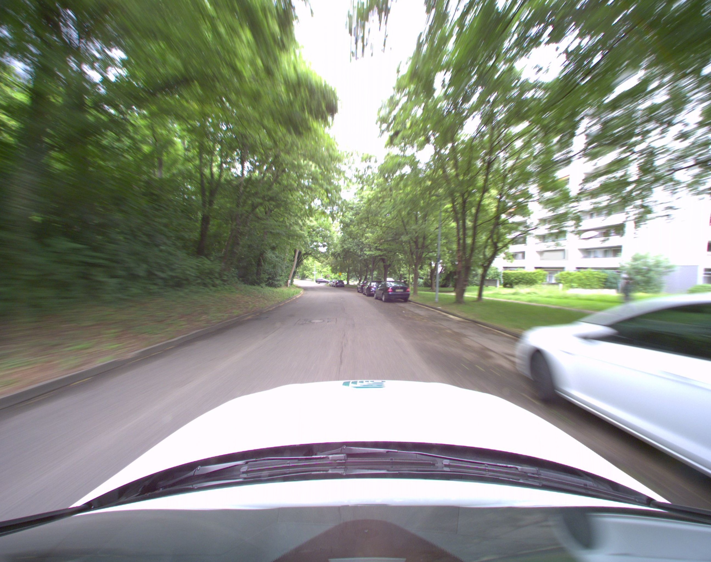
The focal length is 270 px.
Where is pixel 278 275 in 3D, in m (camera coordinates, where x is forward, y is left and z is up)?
(30.09, 9.33, 0.42)

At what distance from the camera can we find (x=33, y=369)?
400cm

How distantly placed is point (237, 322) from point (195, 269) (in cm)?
412

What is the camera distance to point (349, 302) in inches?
688

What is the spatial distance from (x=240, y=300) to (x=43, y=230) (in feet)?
25.6

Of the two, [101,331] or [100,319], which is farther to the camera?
[100,319]

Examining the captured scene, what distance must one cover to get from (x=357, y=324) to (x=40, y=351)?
22.8 feet

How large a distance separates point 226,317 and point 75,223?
5157mm

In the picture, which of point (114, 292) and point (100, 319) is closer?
point (100, 319)

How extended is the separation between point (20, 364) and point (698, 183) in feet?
76.2

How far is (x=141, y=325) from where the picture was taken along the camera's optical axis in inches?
268

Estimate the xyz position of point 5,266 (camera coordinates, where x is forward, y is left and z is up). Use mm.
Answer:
(5260, 7012, 249)

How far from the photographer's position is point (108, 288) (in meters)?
7.03

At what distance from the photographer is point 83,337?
533 centimetres

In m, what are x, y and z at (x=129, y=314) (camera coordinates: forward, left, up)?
(7.09, 6.15, -0.92)

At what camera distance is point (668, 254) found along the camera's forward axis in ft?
83.2

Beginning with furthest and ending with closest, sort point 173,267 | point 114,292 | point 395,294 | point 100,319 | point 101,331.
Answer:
point 395,294, point 173,267, point 114,292, point 100,319, point 101,331

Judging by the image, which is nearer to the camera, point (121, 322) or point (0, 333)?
point (0, 333)

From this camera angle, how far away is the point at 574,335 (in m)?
2.84

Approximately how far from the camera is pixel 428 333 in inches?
292

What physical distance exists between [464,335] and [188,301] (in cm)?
976

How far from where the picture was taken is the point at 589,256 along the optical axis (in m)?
37.9

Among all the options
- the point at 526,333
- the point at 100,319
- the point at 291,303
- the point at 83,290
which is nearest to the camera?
the point at 526,333
